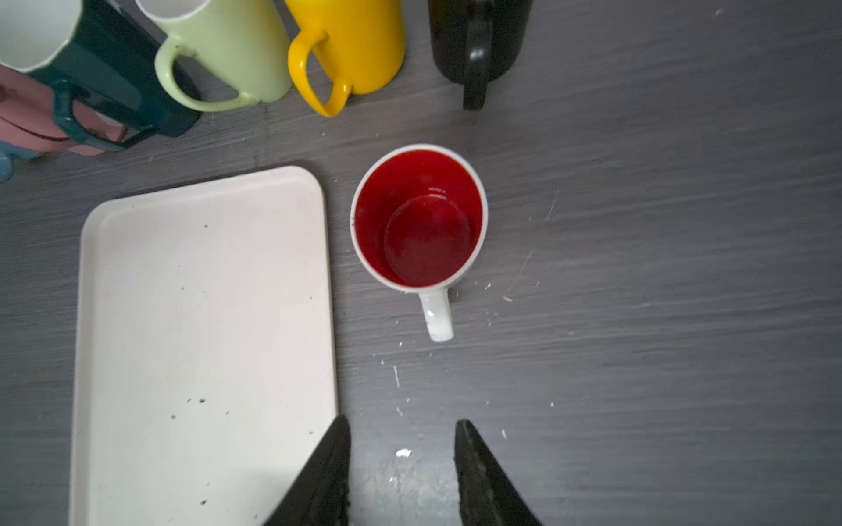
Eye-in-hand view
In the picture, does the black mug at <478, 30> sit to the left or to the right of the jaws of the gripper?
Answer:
right
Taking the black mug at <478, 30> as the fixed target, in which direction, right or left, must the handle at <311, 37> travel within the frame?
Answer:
right
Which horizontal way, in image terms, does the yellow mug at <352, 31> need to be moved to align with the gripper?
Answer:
right
